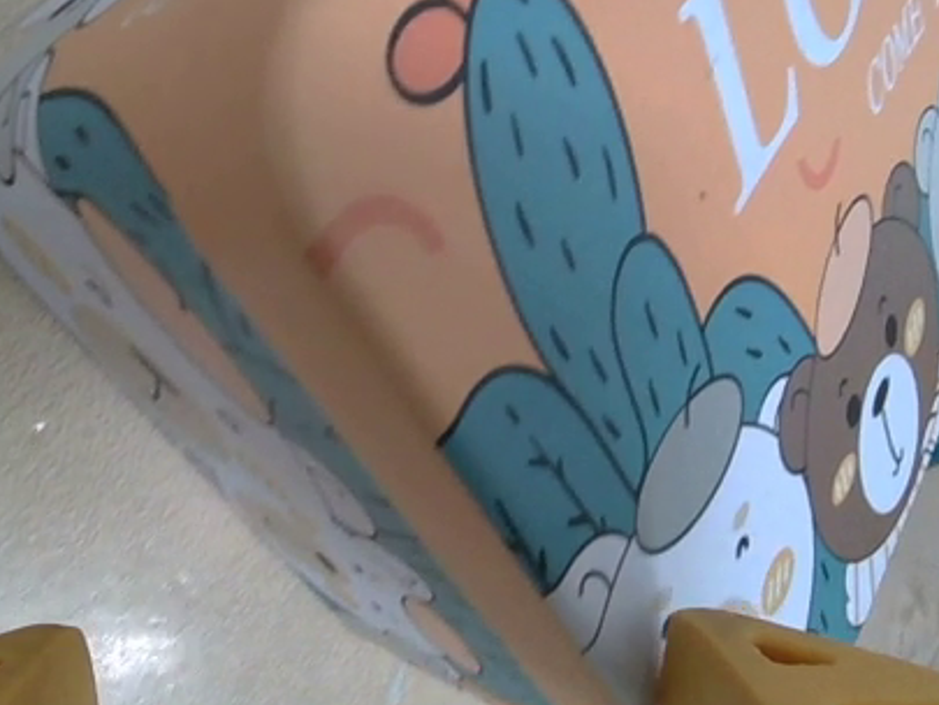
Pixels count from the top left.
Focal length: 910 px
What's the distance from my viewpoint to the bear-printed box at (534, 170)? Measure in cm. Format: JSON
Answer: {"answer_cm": 7.1}
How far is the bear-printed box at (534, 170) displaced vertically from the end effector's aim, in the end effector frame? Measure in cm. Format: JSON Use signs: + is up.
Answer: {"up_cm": 5.2}
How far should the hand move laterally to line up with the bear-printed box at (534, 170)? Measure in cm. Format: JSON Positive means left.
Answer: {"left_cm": -1.3}
